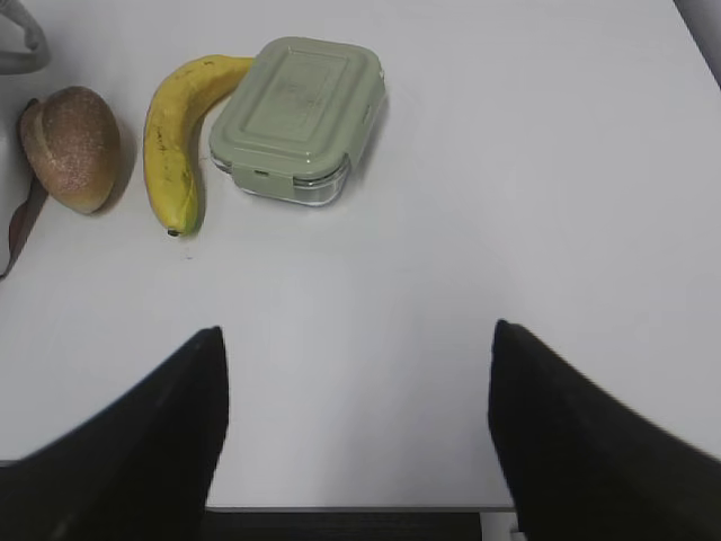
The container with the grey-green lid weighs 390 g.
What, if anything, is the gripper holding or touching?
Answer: The gripper is not holding anything, as there is only empty space between its fingers.
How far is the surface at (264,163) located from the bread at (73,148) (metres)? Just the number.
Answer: 0.142
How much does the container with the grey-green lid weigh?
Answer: It weighs 390 g.
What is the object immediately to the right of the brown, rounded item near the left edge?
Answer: It is a yellow banana.
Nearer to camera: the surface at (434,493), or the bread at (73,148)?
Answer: surface at (434,493)
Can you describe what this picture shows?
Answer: A white tabletop holds a banana, a container with a grey-green lid and a brown bread-like item, with part of a pale object at the left edge and two dark gripper fingers in the foreground.
